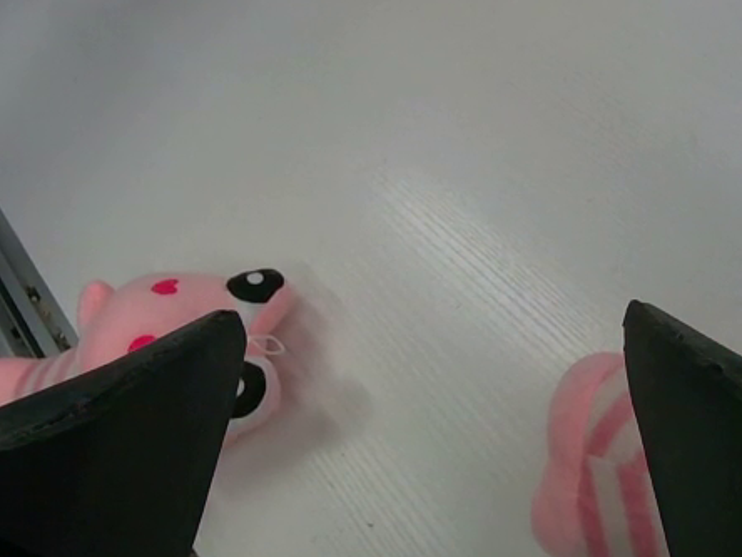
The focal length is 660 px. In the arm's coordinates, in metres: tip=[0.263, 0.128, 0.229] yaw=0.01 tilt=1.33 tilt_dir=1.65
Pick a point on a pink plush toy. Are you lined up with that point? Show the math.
Pink plush toy: at (126, 318)
Going straight down, the gripper lands at: (553, 447)
Error right in the picture ≈ -0.194 m
Error up in the picture ≈ 0.057 m
Picture right, in the arm's axes = (cos(yaw), sin(yaw)) = (cos(0.01), sin(0.01)) = (1.000, 0.010)
Picture up, in the arm's axes = (-sin(yaw), cos(yaw)) = (-0.010, 1.000)
Move = error right · picture right + error up · picture up = -0.194 · (1.000, 0.010) + 0.057 · (-0.010, 1.000) = (-0.195, 0.055) m
New position = tip + move = (0.263, 0.128) + (-0.195, 0.055) = (0.068, 0.183) m
Length of the move = √((-0.195)² + 0.055²) = 0.203 m
Lined up (within 0.02 m)? 0.203 ≥ 0.02, so no
